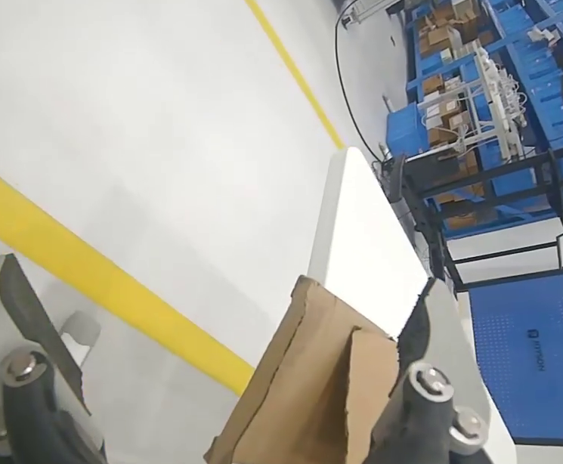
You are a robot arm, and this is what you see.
In this image, point 471,338 is behind point 145,380 by roughly 280.7 cm.
Point 538,125 sits deeper in the scene than point 327,200, by 273.5 cm.
From the look of it, point 327,242 is 25.0 cm from the camera.
How much farther point 57,231 is than point 63,463 from the camera: 60.9 cm.
